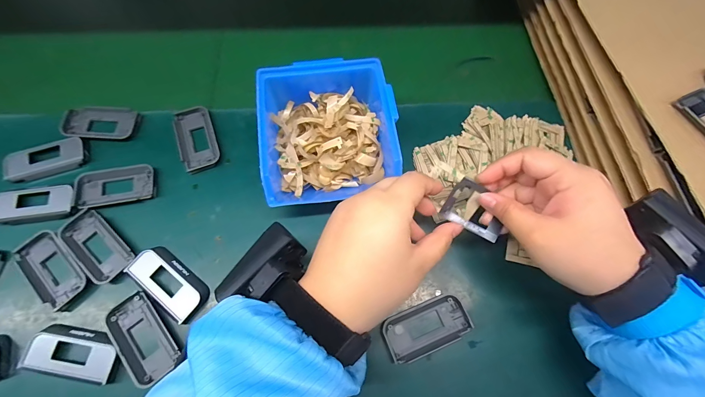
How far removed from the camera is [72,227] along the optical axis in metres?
0.293

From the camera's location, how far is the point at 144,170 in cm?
31.3

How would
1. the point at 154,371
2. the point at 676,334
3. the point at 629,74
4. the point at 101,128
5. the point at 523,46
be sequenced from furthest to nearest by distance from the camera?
the point at 523,46 > the point at 101,128 > the point at 629,74 > the point at 154,371 > the point at 676,334

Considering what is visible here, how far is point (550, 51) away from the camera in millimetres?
377

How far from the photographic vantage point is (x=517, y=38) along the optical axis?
0.417 m

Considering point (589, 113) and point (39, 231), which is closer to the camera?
point (39, 231)

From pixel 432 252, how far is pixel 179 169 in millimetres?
266

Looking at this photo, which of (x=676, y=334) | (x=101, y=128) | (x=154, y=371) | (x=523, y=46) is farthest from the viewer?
(x=523, y=46)

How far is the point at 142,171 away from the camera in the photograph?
314 mm

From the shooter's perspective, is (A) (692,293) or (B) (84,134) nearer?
(A) (692,293)

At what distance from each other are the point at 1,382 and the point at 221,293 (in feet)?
0.678

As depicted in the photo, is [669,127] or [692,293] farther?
[669,127]

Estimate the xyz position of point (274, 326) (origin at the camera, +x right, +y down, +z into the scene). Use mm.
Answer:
(-47, 77, 185)

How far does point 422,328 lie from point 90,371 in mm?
278

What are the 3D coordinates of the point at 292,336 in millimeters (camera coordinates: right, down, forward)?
(-36, 82, 183)

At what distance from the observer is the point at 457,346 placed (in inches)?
10.75

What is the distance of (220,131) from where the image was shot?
1.102 ft

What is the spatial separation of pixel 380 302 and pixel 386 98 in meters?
0.181

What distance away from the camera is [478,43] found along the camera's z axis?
419 mm

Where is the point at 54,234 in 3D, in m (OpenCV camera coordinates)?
(-0.276, 0.034, 0.286)

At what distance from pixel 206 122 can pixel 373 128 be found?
18.3cm

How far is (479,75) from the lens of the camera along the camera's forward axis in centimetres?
39.7

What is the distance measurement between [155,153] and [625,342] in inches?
17.09
